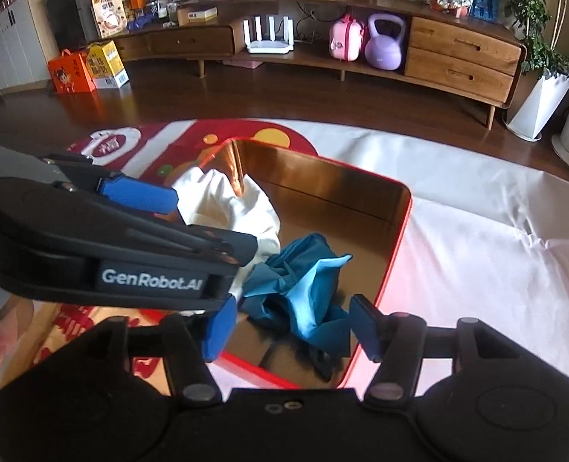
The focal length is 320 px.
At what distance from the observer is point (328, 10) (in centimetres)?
137.6

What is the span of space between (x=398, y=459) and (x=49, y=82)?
3128mm

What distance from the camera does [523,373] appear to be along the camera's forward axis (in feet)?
0.166

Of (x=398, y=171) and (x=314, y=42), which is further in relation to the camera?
(x=314, y=42)

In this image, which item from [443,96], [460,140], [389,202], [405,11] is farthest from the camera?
[443,96]

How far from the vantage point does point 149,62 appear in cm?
181.7

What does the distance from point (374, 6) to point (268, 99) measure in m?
0.668

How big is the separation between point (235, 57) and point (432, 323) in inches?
63.57

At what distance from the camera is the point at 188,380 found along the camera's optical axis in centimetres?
6.1

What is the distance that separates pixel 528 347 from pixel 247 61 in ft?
5.971

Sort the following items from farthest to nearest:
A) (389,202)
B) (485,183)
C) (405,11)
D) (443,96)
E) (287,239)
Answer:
1. (443,96)
2. (405,11)
3. (485,183)
4. (287,239)
5. (389,202)

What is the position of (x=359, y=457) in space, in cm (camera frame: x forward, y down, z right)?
(4.0, 3.6, 1.1)

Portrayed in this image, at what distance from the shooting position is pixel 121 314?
9.95 inches

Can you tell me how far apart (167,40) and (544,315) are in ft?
6.344

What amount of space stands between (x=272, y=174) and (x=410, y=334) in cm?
25.2

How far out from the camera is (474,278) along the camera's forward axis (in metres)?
0.254

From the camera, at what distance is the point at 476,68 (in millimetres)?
1049

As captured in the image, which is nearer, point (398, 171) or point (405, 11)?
point (398, 171)

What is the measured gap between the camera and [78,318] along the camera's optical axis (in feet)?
0.806

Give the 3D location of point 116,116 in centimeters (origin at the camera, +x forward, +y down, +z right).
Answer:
(147.7, -61.4, -91.7)

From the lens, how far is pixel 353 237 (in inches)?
11.40

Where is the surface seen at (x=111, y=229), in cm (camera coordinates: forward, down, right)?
(8.2, 0.0, -5.0)

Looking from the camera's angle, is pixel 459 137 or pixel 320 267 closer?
pixel 320 267
